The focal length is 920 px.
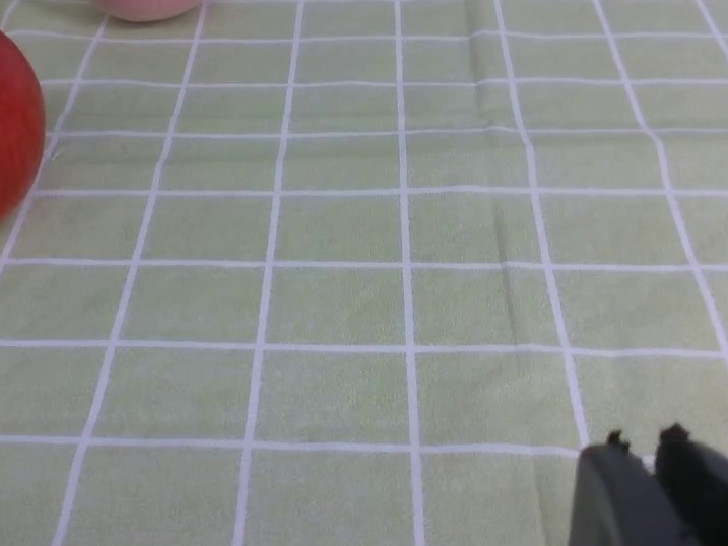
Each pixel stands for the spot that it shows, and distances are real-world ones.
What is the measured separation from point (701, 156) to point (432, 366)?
148 millimetres

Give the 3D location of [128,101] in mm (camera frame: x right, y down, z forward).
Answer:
(-102, -74, 393)

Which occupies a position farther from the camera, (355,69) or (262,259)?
(355,69)

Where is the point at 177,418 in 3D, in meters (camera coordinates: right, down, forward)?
(-0.055, 0.043, 0.269)

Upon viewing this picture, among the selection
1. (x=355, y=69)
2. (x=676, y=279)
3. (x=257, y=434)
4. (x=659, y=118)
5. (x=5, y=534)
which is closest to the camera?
(x=5, y=534)

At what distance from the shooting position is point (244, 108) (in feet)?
1.280

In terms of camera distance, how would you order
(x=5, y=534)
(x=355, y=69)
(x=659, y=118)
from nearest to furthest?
(x=5, y=534) → (x=659, y=118) → (x=355, y=69)

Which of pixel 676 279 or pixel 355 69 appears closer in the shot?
pixel 676 279

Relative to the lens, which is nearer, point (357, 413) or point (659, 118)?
point (357, 413)

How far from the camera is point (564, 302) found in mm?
305

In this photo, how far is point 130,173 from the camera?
1.172ft

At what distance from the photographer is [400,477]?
25.6cm

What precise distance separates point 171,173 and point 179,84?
65 millimetres

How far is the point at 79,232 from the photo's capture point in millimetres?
330

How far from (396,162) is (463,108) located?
47mm

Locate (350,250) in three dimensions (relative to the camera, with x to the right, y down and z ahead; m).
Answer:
(-0.005, -0.008, 0.323)

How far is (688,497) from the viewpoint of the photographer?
0.329 feet

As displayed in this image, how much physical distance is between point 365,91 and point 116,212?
4.85 inches

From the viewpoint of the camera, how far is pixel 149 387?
278 mm

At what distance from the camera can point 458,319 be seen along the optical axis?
0.300 m

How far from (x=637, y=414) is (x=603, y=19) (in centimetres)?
22.9

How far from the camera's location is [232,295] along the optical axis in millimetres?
307

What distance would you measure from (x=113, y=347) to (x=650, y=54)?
266 mm
